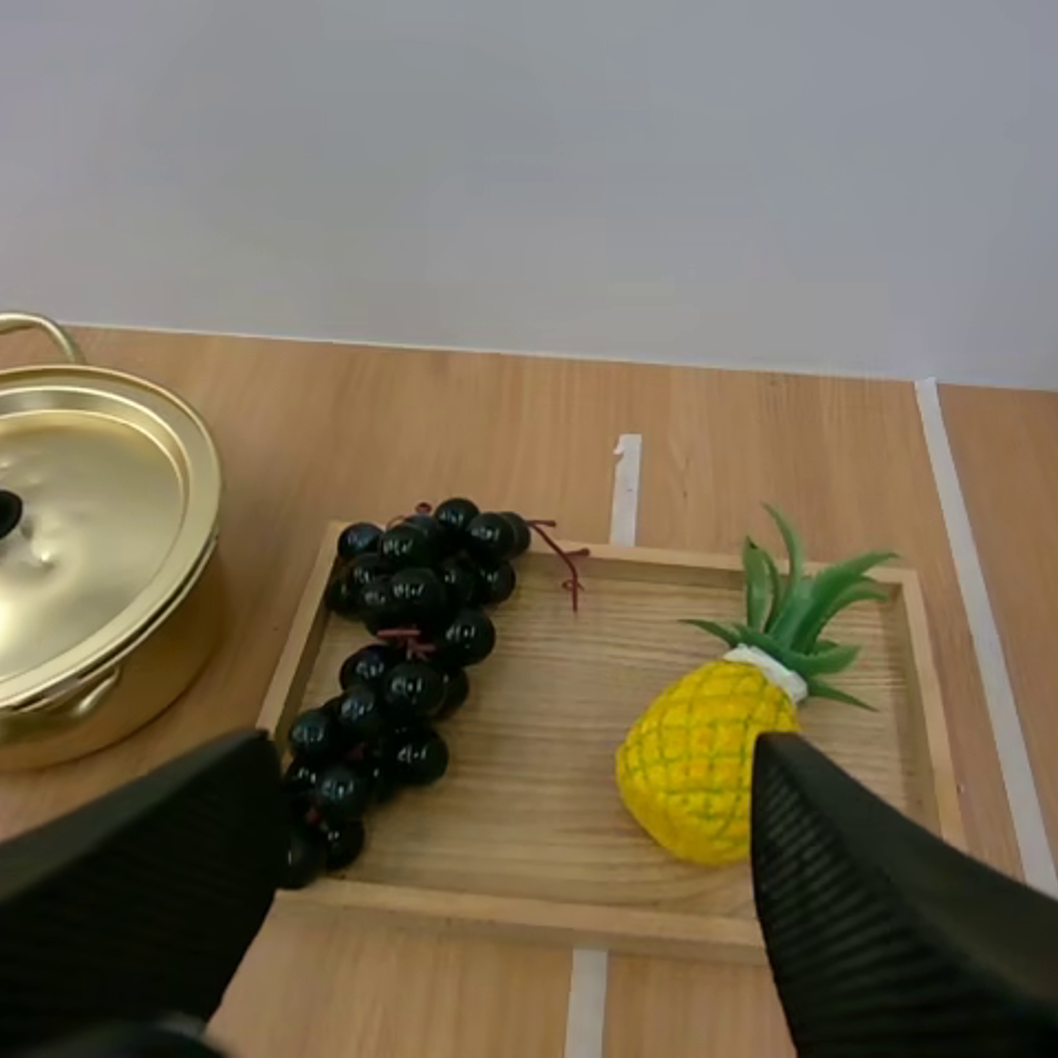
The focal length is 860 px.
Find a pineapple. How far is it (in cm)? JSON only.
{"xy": [686, 754], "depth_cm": 27.3}
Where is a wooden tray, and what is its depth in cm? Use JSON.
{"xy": [525, 847], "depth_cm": 31.1}
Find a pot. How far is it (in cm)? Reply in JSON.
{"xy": [60, 508], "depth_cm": 31.7}
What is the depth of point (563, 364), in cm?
48.6
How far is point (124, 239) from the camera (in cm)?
44.8
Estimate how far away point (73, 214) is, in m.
0.437
